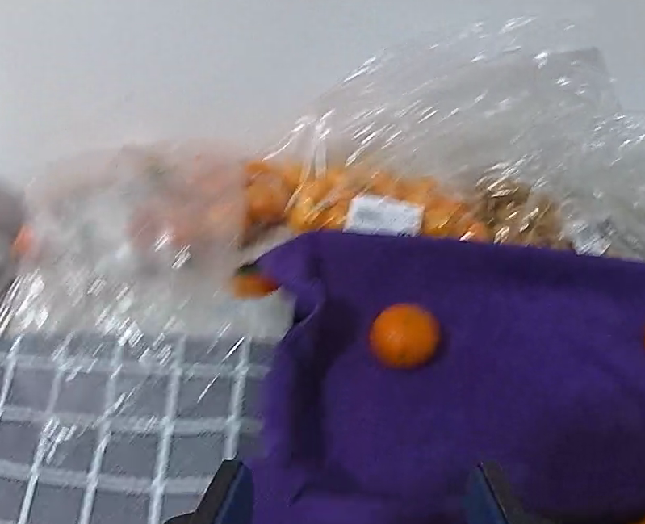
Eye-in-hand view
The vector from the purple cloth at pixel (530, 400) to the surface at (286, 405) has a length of 156mm.
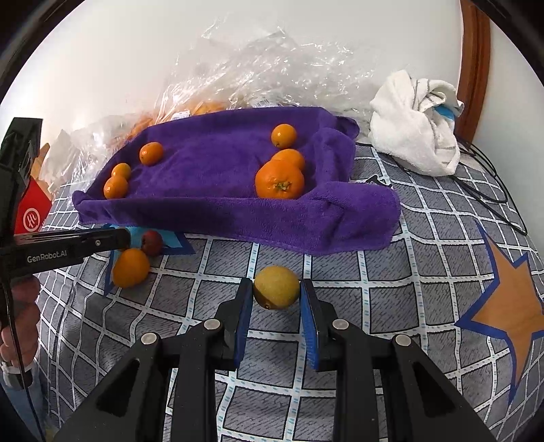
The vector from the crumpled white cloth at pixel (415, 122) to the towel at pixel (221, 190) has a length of 229mm.
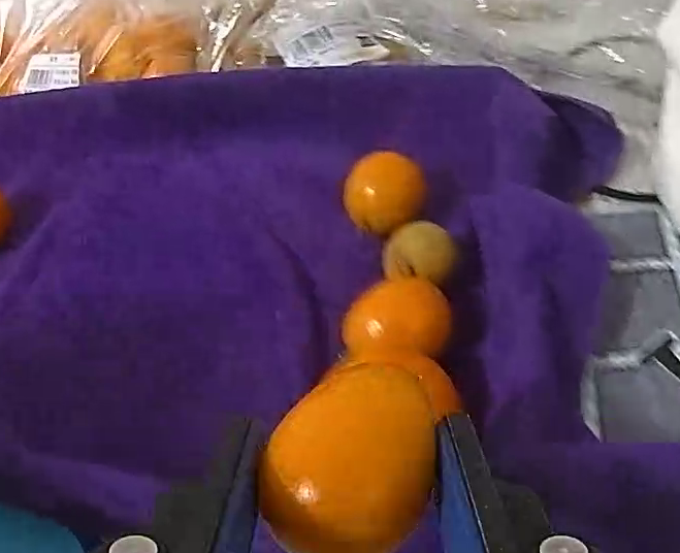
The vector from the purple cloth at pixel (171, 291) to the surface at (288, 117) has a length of 101mm.
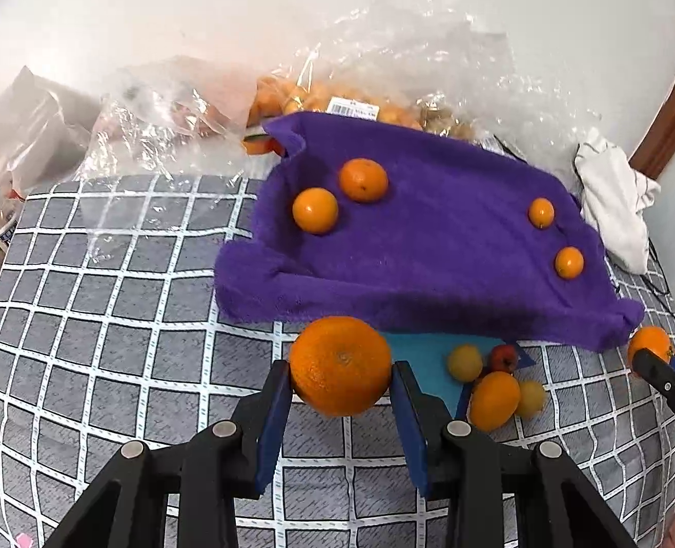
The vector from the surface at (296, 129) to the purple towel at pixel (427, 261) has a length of 168mm.
